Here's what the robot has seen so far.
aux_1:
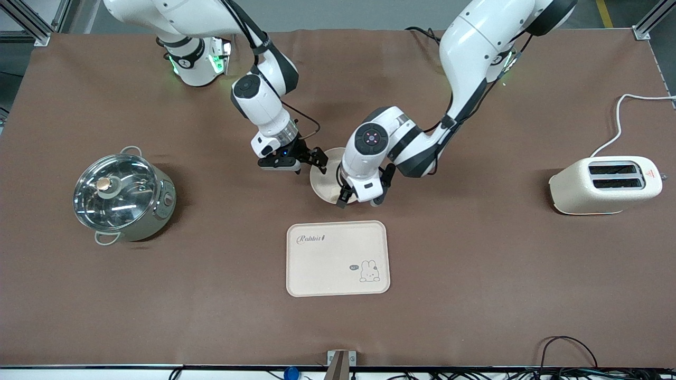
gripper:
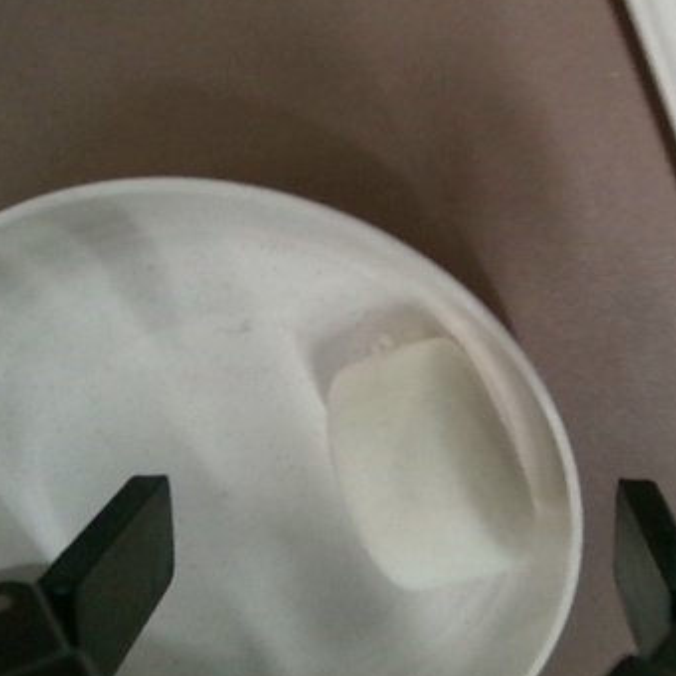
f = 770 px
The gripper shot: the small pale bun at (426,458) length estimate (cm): 6.7
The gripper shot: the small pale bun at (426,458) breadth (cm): 4.8
